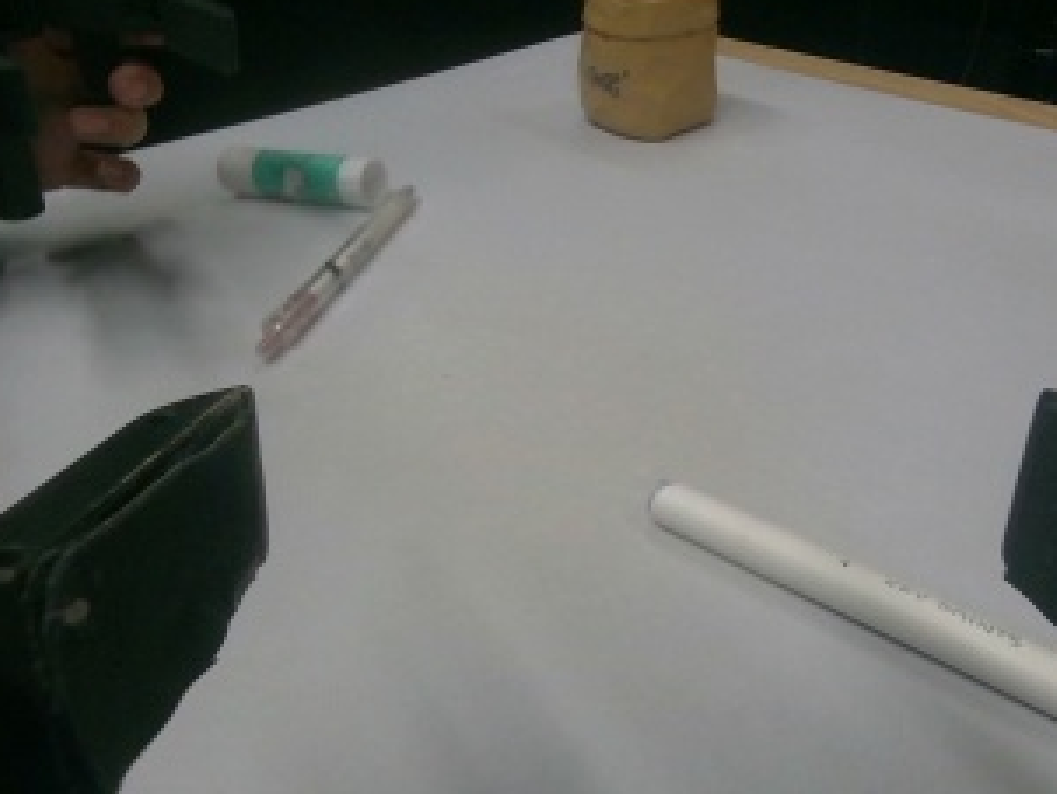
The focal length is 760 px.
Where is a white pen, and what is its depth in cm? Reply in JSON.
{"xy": [285, 327], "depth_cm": 30.2}
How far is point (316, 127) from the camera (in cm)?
51.9
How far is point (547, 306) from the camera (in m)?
0.308
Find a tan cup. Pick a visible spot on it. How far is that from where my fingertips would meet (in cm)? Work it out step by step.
Where the fingertips would meet: pixel (615, 418), depth ≈ 11.2 cm
Tan cup: pixel (645, 68), depth ≈ 41.9 cm
Forward = object depth - fingertip depth = 41.9 - 11.2 = 30.7 cm
Right of the fingertips ≈ 4.1 cm
Down from the fingertips ≈ -17.5 cm
Straight-line distance = sqrt(forward^2 + right^2 + down^2) = sqrt(30.7^2 + 4.1^2 + (-17.5)^2) = 35.6 cm
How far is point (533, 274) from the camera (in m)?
0.328
